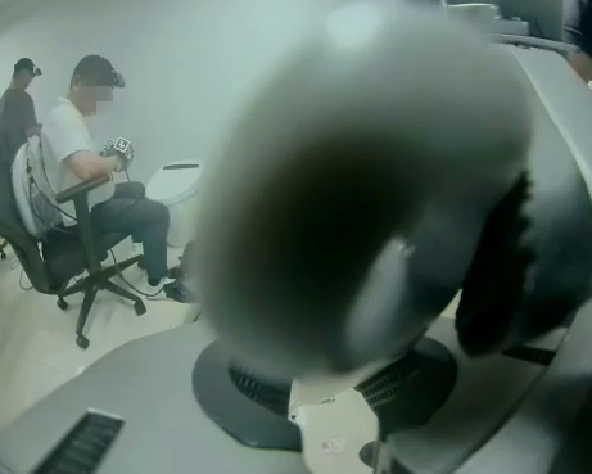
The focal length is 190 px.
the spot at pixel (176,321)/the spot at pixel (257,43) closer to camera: the spot at pixel (176,321)
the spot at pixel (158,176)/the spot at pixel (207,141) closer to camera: the spot at pixel (158,176)
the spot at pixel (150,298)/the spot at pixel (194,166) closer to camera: the spot at pixel (150,298)
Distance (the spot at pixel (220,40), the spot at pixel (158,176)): 1.33 m
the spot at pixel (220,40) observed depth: 1.13 m
